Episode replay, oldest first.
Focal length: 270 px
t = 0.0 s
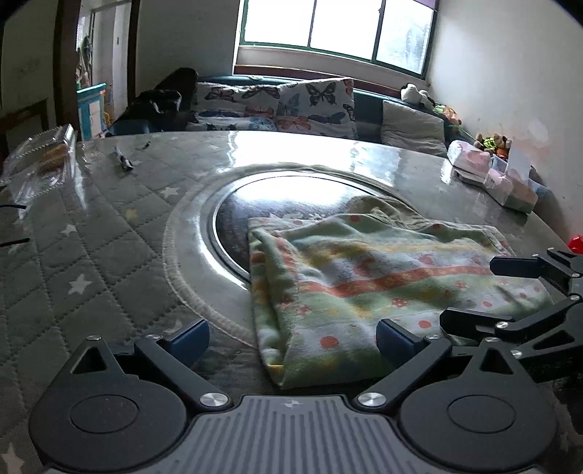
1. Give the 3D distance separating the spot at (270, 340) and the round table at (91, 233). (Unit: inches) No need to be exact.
9
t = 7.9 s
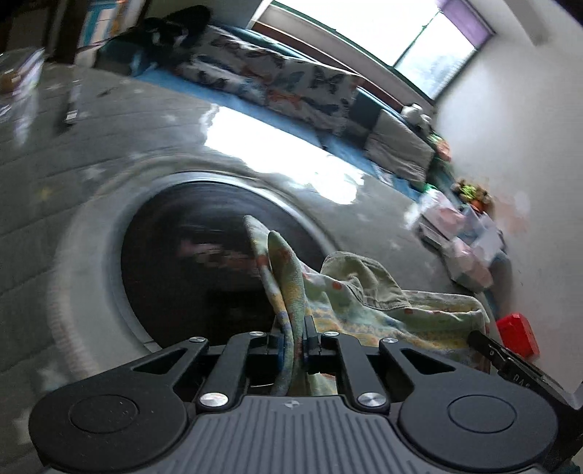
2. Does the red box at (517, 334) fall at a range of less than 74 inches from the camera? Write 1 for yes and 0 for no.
1
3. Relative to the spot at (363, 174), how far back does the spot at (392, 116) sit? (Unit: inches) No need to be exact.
48
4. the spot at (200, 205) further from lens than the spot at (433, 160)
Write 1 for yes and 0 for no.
0
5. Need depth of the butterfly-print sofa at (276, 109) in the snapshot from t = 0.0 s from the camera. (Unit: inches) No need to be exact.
65
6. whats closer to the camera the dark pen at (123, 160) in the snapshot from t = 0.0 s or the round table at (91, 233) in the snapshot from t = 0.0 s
round table
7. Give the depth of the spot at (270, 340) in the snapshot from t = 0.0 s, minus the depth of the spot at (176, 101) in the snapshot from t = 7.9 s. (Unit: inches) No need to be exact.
-9
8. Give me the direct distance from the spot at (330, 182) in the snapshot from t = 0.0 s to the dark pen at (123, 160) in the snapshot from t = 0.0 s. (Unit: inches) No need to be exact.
13
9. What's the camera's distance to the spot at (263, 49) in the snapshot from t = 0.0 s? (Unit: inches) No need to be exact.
78
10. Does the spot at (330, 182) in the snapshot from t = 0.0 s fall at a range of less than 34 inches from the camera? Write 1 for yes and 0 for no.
1
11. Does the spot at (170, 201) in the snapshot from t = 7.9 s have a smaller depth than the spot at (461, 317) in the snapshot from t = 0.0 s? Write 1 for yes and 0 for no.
0
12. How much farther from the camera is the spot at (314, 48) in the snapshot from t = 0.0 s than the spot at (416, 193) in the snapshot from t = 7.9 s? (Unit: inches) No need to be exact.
14
